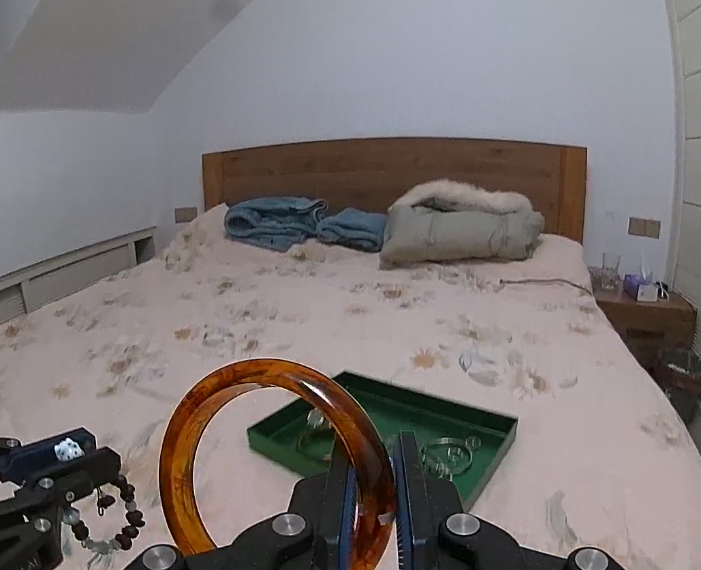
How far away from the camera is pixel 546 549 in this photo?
1.058ft

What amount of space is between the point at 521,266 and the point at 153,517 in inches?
49.30

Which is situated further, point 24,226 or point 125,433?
point 24,226

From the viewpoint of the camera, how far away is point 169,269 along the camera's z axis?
1.591m

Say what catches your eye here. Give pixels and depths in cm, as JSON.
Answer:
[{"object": "wooden headboard", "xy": [392, 168], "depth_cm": 182.6}, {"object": "fur-trimmed grey coat", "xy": [461, 226], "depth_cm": 134.9}]

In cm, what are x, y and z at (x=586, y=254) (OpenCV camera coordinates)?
(105.8, -16.1, 168.3)

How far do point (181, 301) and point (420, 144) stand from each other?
3.907 feet

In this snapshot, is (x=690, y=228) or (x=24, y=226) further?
(x=24, y=226)

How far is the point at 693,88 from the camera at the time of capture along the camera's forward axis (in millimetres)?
1209

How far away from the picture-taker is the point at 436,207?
1.512 metres

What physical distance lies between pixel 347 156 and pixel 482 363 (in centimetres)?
137.2

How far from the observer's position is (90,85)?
1655 mm

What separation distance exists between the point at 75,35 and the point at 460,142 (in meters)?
1.811

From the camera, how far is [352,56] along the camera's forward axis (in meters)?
1.791

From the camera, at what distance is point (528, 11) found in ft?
4.908

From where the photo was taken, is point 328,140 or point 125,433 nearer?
point 125,433

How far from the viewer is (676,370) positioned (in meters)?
1.182

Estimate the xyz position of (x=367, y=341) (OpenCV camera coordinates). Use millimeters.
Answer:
(35, 117, 862)
